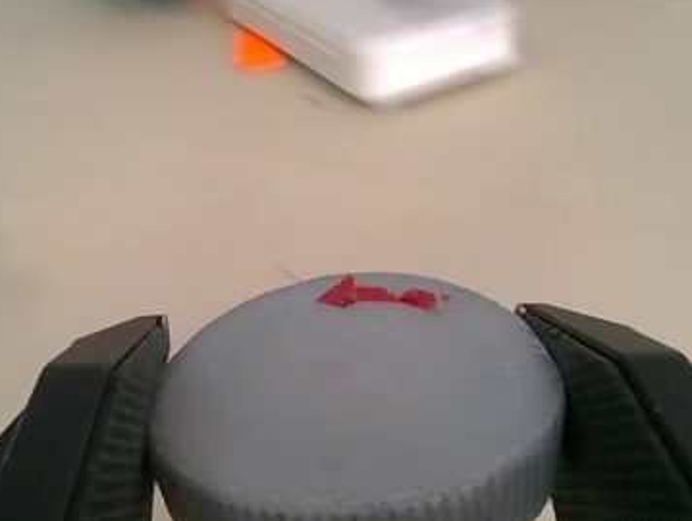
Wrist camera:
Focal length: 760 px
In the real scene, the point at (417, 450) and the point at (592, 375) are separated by two centimetres, point to point.
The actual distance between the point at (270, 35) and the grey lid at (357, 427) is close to thirty-eight centimetres.
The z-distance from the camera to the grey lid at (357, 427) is eight centimetres.
